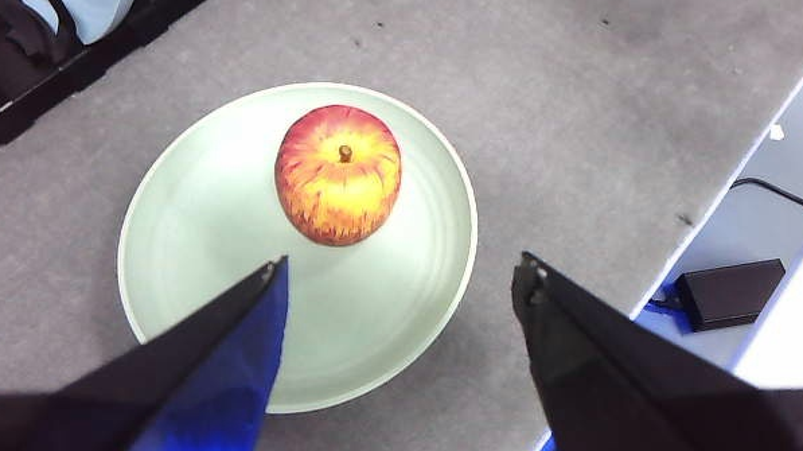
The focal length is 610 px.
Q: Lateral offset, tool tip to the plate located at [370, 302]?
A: left 1.8 centimetres
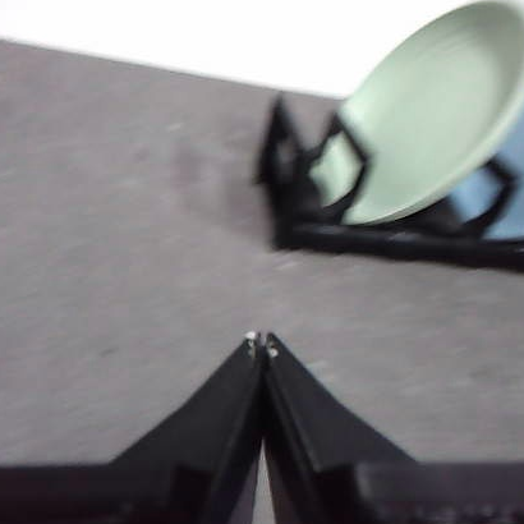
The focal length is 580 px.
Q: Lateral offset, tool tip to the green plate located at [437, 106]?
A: right 14.2 centimetres
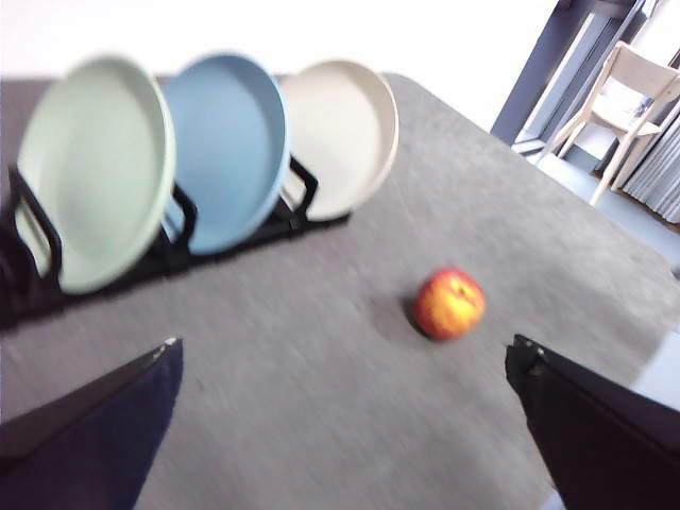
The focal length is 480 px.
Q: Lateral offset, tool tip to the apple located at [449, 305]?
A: right 10.6 centimetres
